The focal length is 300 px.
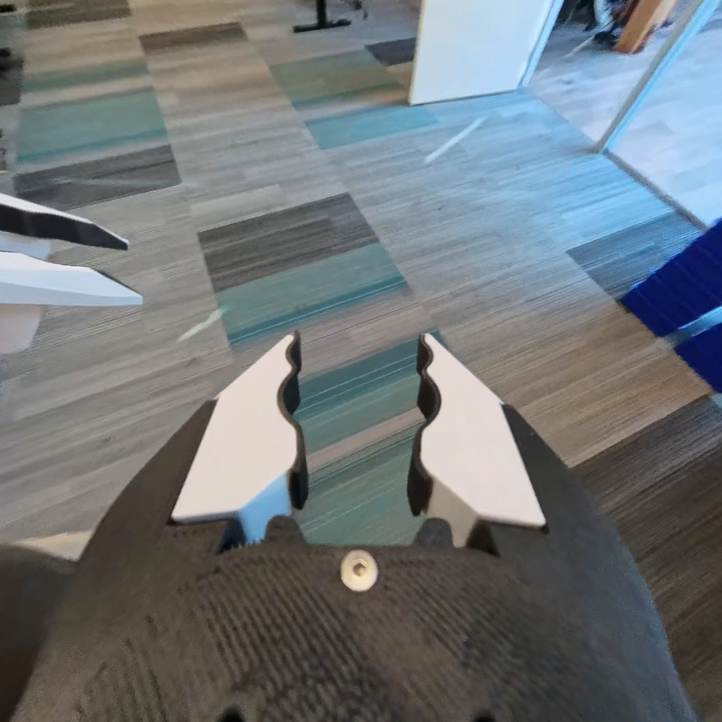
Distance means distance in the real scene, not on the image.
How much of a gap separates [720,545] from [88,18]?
19.235 feet

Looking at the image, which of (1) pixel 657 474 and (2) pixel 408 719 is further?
(1) pixel 657 474

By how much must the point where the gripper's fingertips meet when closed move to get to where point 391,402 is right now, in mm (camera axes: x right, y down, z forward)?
(128, 192, 1131)

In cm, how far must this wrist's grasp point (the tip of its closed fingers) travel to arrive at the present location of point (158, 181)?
241.1

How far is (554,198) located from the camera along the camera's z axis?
189.3 cm

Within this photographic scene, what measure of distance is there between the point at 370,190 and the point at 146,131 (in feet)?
5.492

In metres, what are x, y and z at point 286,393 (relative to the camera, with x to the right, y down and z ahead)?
(-0.024, 0.011, 0.097)

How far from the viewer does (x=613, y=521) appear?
1107 millimetres

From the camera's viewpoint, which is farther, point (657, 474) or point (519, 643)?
point (657, 474)

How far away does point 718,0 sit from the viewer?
1.519m

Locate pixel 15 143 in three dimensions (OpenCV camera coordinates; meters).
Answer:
(-2.302, -1.449, 2.021)

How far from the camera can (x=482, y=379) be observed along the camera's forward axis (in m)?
1.342

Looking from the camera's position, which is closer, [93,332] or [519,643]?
[519,643]

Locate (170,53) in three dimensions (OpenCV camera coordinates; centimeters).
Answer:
(-166.1, -267.8, 264.2)

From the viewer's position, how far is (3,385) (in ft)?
4.178

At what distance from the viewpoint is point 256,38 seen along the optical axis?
280.9 centimetres

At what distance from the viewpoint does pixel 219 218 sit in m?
1.753

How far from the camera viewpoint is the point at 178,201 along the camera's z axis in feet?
5.931

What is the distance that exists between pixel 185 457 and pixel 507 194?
2.323 metres

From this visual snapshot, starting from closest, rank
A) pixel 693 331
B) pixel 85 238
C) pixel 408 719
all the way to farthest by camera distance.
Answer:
pixel 408 719
pixel 85 238
pixel 693 331

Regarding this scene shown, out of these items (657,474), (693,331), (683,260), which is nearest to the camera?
(657,474)

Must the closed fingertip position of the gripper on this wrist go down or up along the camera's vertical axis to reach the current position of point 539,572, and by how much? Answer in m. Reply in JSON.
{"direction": "down", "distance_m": 0.052}

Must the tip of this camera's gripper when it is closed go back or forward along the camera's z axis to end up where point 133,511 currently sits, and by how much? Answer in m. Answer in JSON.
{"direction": "back", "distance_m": 0.091}

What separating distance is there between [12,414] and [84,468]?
1.377ft

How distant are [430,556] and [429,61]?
2.999 metres

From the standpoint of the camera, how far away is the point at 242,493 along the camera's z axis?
2.58 inches

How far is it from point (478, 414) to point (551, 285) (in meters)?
1.832
